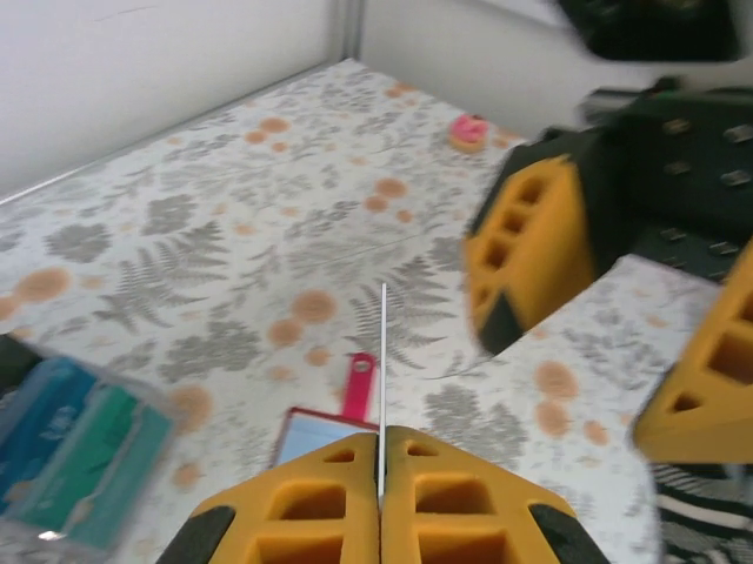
1. open gripper how much for the teal credit card seen at 79,499, in metres? A rough figure will do. Leave out the unit.
0.06
2. What's the distance to the teal credit card seen at 79,499 from the camera position, in metres? A rough figure will do. Leave out the unit.
0.28
